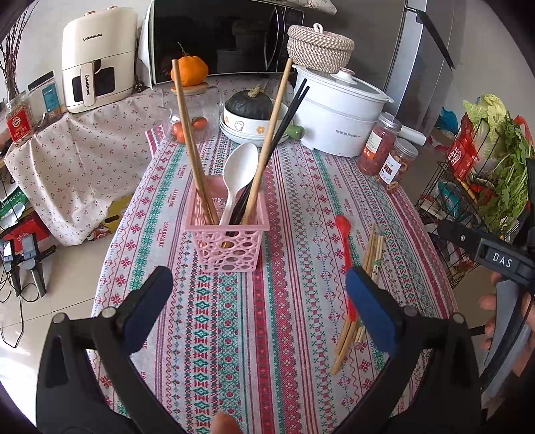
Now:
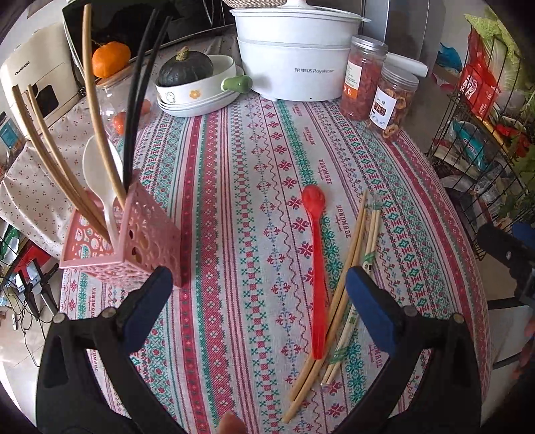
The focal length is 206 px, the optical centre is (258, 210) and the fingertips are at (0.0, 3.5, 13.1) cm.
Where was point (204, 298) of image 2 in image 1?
[273, 279]
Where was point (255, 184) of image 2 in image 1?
[304, 208]
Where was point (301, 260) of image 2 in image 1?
[337, 260]
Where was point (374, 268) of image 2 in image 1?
[380, 271]
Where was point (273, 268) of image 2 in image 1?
[320, 263]
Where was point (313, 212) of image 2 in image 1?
[343, 231]
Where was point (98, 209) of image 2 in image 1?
[209, 195]
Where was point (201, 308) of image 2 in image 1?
[271, 286]
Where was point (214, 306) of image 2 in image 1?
[281, 285]
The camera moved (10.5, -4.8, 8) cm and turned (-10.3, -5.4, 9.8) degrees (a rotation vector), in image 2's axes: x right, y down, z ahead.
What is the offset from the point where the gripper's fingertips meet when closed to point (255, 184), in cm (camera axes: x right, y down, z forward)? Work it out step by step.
Match in image 1: (304, 208)
Lens distortion: small
Without the rotation = (304, 208) rotated by (10.3, 5.4, -9.8) degrees = (322, 160)
Disparity in x = 322 - 255 = 67 px
Pixels from centre = 322 - 258 = 64 px
Depth = (focal length * move right - pixels from centre * move ahead) / disparity = (206 * 10.5 - 64 * 8) / 67 = (2163 - 512) / 67 = 1651 / 67 = 24.6 cm
Right of the camera = (x - centre x) * depth / focal length = (255 - 258) * 24.6 / 206 = -0.4 cm
Down from the camera = (y - centre y) * depth / focal length = (184 - 210) * 24.6 / 206 = -3.1 cm
Offset = (right, down, depth) - fingertips = (-0.4, -3.1, 24.6) - (0.0, 3.5, 13.1) = (-0.4, -6.6, 11.5) cm
Would closing now pinch that exact spot? no
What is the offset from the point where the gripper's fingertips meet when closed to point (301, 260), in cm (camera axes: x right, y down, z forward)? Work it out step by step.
Match in image 1: (337, 260)
Lens distortion: too large to triangulate
Depth ≈ 19.1 cm
Right of the camera ≈ 4.1 cm
Down from the camera ≈ 4.9 cm
Offset = (right, down, depth) - fingertips = (4.1, 4.9, 19.1) - (0.0, 3.5, 13.1) = (4.1, 1.4, 6.0) cm
Would closing now pinch that exact spot? no
